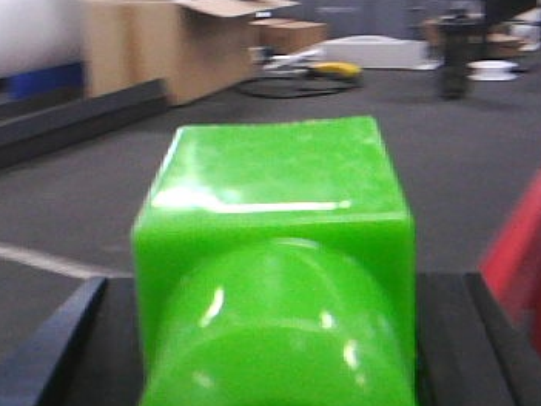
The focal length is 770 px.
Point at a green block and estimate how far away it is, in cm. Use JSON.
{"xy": [276, 266], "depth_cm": 9.1}
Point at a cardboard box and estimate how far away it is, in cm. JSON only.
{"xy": [159, 27], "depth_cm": 172.6}
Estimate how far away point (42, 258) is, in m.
0.948
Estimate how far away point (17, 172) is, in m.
1.294
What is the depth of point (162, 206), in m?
0.101
